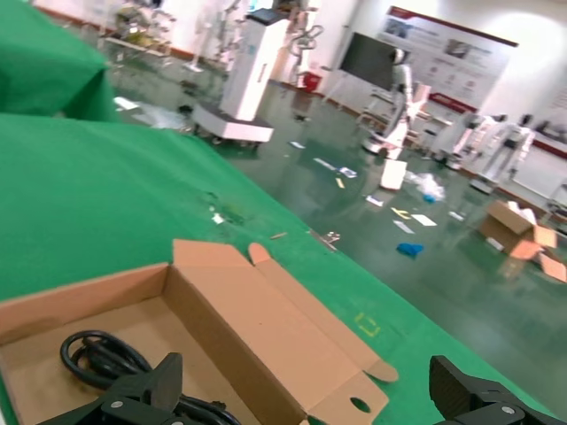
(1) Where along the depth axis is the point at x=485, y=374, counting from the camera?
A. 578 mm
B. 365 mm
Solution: A. 578 mm
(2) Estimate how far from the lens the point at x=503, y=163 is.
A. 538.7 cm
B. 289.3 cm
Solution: A. 538.7 cm
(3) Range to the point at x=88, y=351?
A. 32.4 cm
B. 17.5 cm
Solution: A. 32.4 cm
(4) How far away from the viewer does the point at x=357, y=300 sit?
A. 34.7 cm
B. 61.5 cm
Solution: B. 61.5 cm
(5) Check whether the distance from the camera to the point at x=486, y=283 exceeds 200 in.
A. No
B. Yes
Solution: A. No
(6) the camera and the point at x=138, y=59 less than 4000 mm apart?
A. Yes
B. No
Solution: B. No
